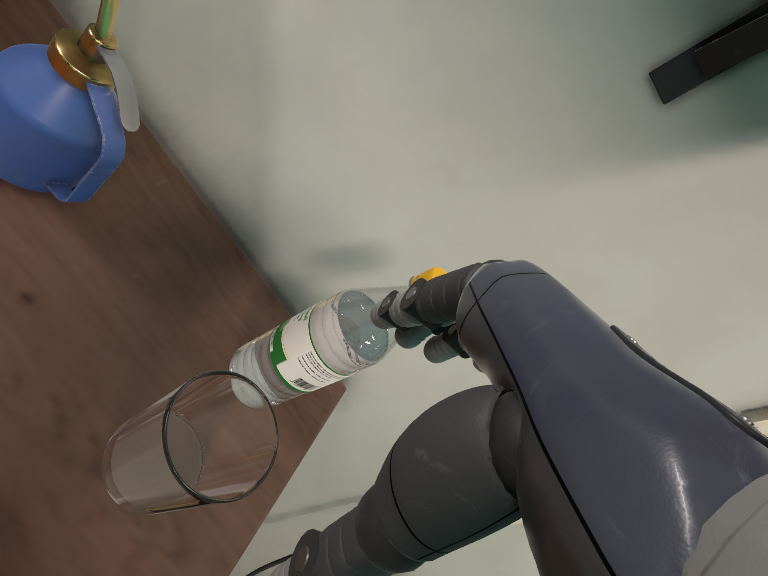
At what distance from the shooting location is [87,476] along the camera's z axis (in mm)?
295

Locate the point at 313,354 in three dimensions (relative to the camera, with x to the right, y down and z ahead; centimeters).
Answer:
(-5.3, 5.0, 34.5)

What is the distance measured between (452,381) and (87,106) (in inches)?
15.34

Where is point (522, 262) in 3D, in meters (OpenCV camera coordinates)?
(0.041, -0.008, 0.136)

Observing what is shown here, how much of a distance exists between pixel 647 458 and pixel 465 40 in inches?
13.26

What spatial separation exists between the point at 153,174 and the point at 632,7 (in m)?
0.409

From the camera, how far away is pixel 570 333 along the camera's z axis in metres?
0.099

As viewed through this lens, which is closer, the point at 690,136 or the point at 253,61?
the point at 690,136

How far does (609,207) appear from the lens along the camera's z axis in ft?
1.156

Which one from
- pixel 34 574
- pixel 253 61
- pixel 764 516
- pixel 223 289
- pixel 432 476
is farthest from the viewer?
pixel 223 289

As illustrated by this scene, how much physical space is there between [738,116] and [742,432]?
319 mm

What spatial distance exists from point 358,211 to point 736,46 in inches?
11.41

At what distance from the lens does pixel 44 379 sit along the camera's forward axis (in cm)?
29.9

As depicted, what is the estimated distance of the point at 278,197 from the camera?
449 mm

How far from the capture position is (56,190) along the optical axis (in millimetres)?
331

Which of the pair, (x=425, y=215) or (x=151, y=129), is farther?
(x=151, y=129)

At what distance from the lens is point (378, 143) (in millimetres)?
390

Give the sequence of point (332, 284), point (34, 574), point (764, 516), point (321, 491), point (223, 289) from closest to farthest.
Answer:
point (764, 516)
point (34, 574)
point (223, 289)
point (332, 284)
point (321, 491)

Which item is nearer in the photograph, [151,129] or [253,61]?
[253,61]

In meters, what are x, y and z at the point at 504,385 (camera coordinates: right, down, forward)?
(0.027, 0.022, 0.103)

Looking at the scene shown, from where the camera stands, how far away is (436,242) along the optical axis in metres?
0.414

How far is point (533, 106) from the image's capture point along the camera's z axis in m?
0.338

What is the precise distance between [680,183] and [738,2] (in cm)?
11.1
